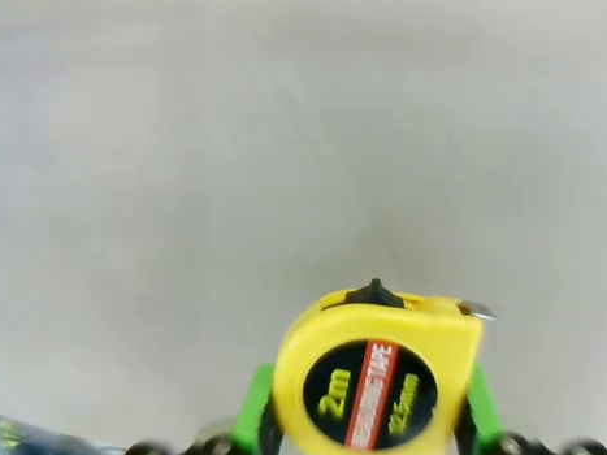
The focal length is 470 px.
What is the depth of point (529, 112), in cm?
21.6
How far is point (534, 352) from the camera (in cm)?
27.3
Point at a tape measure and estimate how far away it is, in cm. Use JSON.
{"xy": [374, 367], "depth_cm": 11.7}
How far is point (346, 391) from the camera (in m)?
0.118
